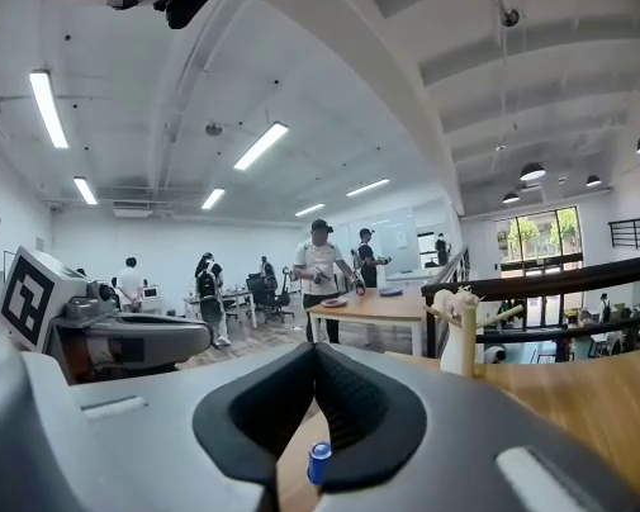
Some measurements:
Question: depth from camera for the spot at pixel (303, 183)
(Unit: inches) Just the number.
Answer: 221.7

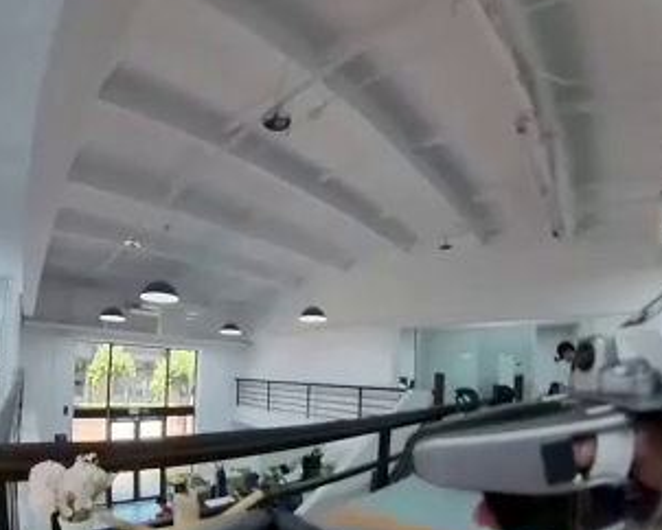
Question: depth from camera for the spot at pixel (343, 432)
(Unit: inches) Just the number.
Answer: 48.2

